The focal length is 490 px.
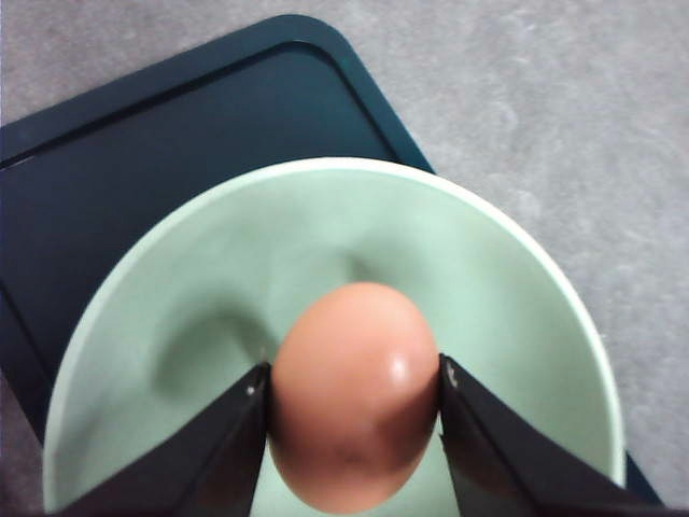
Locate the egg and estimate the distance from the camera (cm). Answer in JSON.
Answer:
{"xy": [353, 393], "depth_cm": 10.4}

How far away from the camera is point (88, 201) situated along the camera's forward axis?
6.73 inches

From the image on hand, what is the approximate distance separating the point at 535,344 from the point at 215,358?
0.10 m

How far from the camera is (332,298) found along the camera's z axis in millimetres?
117

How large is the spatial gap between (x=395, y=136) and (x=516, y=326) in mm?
91

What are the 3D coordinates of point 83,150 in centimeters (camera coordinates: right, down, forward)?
(-9.8, -3.8, 17.5)

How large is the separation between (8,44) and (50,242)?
0.08 metres

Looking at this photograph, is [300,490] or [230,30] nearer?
[300,490]

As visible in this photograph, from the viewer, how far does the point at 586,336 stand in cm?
13.2

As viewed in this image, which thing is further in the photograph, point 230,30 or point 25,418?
point 230,30

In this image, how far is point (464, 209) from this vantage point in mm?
140

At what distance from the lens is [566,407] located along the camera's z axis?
13.7cm

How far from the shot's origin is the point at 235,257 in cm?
14.4

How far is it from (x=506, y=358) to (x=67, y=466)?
121 mm

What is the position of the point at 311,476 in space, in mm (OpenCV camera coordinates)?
(-10, 48, 107)

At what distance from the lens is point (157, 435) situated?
0.452 ft

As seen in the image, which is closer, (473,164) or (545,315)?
(545,315)

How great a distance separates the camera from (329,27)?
20.2 cm
